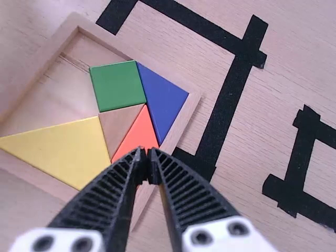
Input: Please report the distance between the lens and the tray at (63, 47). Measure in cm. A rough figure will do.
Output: 18 centimetres
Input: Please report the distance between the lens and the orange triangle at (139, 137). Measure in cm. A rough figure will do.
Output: 17 centimetres
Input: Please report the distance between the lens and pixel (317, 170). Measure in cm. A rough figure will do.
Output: 21 centimetres
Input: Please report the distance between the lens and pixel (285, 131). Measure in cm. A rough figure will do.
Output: 21 centimetres
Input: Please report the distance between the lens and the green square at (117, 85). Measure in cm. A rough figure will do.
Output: 18 centimetres
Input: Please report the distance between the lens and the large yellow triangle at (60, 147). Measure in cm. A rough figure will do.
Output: 16 centimetres
